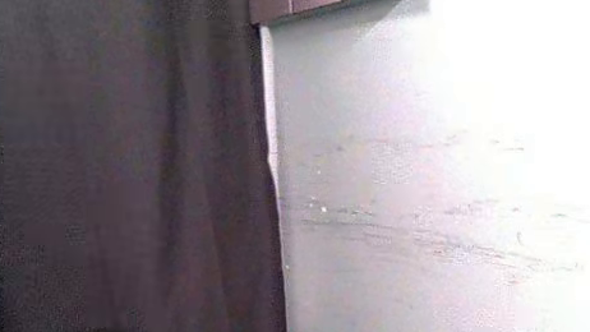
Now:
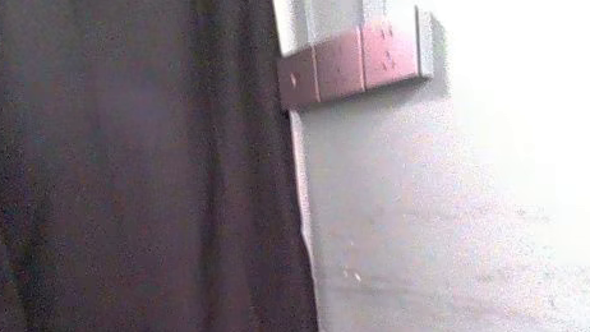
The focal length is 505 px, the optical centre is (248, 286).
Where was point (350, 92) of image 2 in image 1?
[325, 3]
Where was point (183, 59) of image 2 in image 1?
out of view
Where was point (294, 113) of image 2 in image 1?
[264, 27]
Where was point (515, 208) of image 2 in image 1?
[489, 137]
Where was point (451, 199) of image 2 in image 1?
[424, 126]
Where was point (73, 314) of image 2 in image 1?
[20, 239]
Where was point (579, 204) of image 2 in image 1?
[555, 134]
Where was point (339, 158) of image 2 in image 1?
[309, 80]
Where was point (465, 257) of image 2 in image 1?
[434, 188]
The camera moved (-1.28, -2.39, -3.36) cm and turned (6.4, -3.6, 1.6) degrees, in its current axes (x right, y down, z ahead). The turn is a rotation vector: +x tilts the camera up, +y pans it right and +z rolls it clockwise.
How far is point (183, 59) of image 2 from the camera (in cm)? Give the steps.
Same point in image 1: out of view, so can't triangulate
Estimated depth ~ 82.1 cm
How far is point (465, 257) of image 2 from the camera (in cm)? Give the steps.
Same point in image 1: (434, 188)
Lens distortion: small
Without the rotation = (434, 188) rotated by (-6.4, 3.6, -1.6) degrees = (466, 238)
Parallax in y = 238 - 257 = -19 px
Pixels from centre = 238 - 286 = -48 px
Depth = (focal length * move down - pixels from centre * move ahead) / parallax = (505 * (-2.39) - (-48) * (-3.36)) / (-19) = (-1206.95 - 161.28) / (-19) = -1368.23 / (-19) = 72.0 cm
